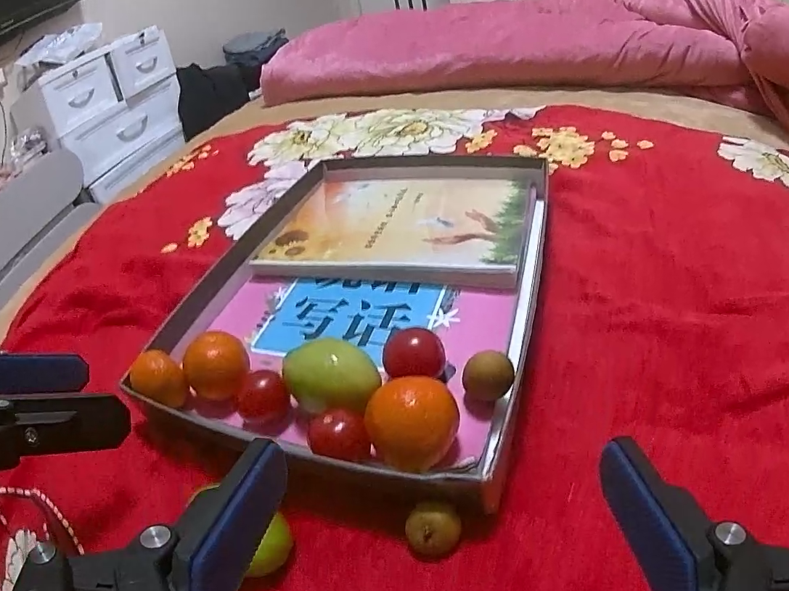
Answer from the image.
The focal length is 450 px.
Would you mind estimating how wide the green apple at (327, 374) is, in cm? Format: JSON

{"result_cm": 3.5}

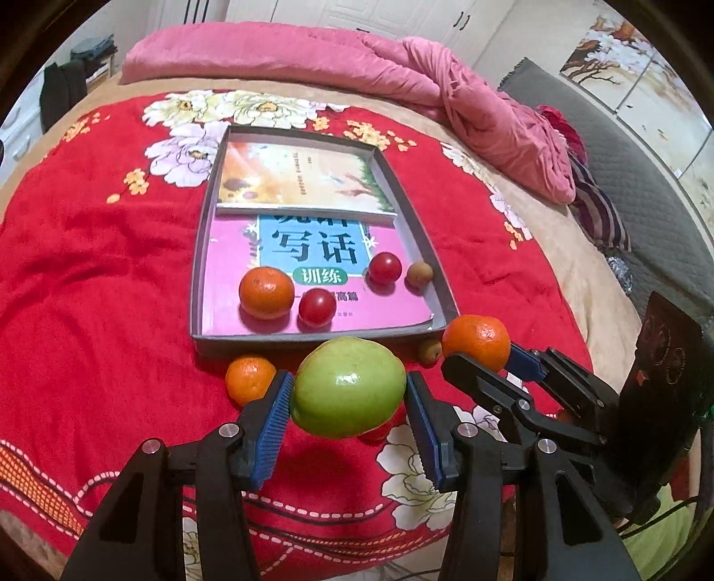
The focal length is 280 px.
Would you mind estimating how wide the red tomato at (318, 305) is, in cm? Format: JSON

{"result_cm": 2.9}

